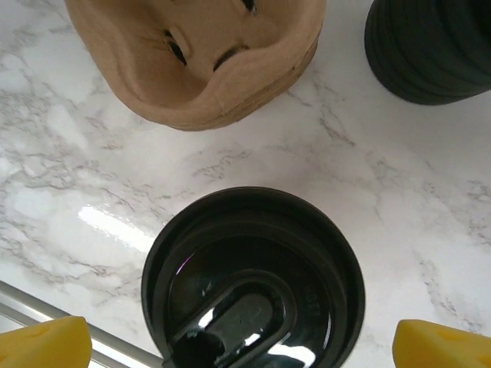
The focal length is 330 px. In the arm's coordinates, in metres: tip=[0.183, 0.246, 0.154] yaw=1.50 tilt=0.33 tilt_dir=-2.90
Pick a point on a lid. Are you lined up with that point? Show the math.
Lid: pixel (253, 287)
Where the gripper would land: (249, 300)
Offset right in the image: about 0.002 m
Offset up in the image: about 0.004 m
Image right, in the arm's axes = (cos(yaw), sin(yaw)) = (cos(1.50), sin(1.50)) = (0.071, 0.997)
Image up, in the arm's axes = (-sin(yaw), cos(yaw)) = (-0.997, 0.071)
Move = offset right * image right + offset up * image up = 0.002 * (0.071, 0.997) + 0.004 * (-0.997, 0.071) = (-0.004, 0.002) m
Goal = tip + move = (0.183, 0.246) + (-0.004, 0.002) = (0.179, 0.248) m
Distance to move = sqrt((-0.004)^2 + 0.002^2) = 0.004 m
Lined up (within 0.02 m)? 0.004 < 0.02, so yes
